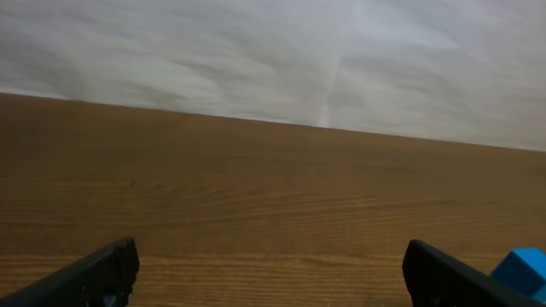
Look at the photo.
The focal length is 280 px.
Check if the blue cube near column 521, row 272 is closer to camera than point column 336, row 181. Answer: yes
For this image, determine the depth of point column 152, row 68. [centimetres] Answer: 56.0 cm
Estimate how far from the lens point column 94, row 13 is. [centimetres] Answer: 49.5 cm
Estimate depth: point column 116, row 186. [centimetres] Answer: 36.9 cm
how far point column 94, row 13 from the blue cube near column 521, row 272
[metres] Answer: 0.678 m
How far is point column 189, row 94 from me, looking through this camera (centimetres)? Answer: 59.9 cm
